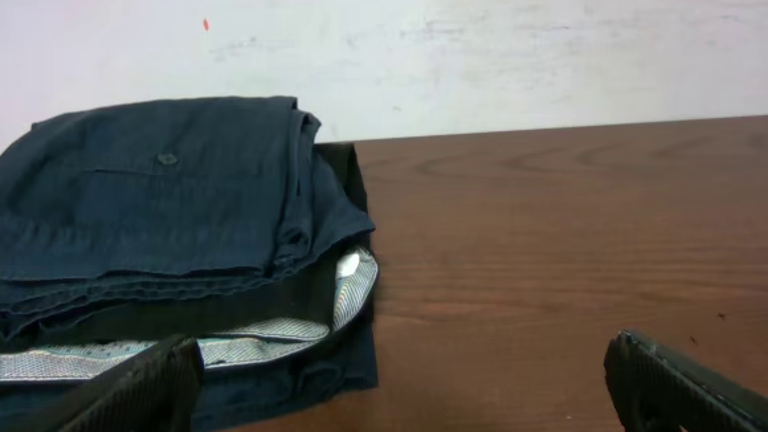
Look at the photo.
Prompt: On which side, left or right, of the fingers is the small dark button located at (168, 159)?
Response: Looks like left.

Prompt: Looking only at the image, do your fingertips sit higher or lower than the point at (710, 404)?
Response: In the image, the fingertips appear higher than the point at (710, 404).

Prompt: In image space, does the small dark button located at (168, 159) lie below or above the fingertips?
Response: In the camera image, the small dark button located at (168, 159) is above the fingertips.

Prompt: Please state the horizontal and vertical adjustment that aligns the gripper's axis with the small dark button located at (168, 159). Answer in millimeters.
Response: Move the gripper 178 mm to the left and 40 mm down.

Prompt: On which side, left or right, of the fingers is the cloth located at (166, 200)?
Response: Looks like left.

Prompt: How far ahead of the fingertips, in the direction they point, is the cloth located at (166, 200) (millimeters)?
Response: Approx. 194 mm.

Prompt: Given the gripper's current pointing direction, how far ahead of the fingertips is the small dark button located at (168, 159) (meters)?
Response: 0.230 m in the pointing direction.

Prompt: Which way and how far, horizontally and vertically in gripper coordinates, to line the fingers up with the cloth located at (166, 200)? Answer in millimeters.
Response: To line the gripper up with the cloth located at (166, 200) in its own frame, it should move 165 mm to the left and 57 mm down.

